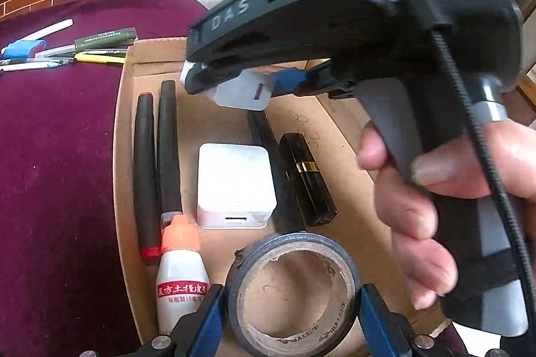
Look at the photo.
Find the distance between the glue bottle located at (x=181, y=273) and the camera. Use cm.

11.6

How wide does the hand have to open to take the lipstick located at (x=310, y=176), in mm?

23

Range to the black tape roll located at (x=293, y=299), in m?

0.154

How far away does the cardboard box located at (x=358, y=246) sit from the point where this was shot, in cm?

19.2

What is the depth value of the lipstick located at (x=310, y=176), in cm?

18.4

